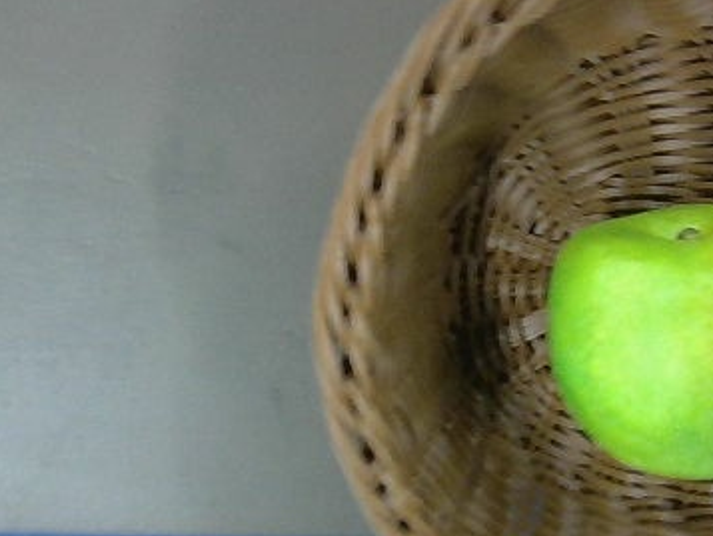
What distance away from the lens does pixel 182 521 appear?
13.47 inches

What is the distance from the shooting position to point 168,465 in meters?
0.338

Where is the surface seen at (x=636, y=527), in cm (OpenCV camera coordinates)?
(9.4, 8.8, 30.5)

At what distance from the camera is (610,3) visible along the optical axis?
25.0 cm

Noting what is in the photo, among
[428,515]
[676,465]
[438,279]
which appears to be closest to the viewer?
[676,465]

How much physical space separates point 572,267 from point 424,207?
47mm

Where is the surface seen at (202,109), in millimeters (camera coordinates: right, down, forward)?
(-50, -52, 310)

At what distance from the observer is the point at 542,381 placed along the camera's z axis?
306 millimetres

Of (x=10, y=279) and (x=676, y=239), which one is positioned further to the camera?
(x=10, y=279)

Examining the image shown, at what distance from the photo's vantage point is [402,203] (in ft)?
0.805

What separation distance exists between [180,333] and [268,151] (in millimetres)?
71

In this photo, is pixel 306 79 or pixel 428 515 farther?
pixel 306 79

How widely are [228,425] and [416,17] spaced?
0.154 metres

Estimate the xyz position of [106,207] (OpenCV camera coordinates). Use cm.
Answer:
(-8.3, -2.0, 32.0)

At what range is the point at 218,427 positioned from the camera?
1.094 feet

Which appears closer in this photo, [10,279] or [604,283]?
[604,283]

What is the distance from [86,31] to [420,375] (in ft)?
0.504

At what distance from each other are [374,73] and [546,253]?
81 mm

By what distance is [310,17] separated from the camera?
0.989 ft

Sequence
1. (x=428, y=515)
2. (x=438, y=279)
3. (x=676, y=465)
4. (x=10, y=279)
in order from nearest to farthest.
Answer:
1. (x=676, y=465)
2. (x=428, y=515)
3. (x=438, y=279)
4. (x=10, y=279)

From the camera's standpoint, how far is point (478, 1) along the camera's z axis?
229 mm

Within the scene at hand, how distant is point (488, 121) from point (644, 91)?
0.168 ft

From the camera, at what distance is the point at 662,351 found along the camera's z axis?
0.230m
